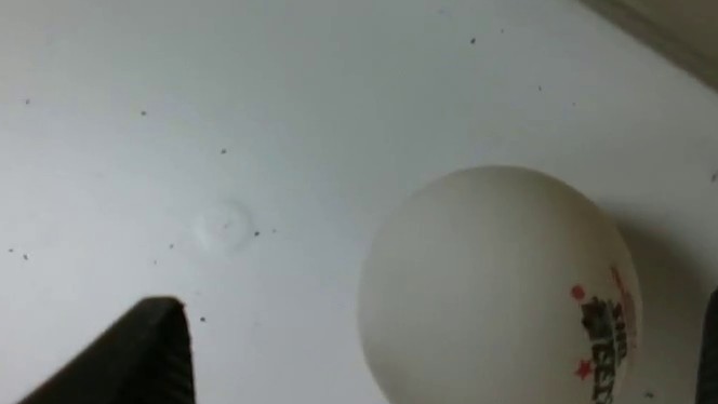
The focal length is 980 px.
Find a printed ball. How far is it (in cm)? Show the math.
Pixel: (499, 311)
Edge pixels: (357, 312), (642, 312)
Size in the image = 642 - 357 = 285 px
True size ≈ 4.0 cm
Distance = focal length * true size / size in the image = 980 * 4.0 / 285 = 13.8 cm
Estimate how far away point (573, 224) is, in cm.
13.2
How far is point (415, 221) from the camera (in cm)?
14.2
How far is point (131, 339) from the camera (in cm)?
10.3
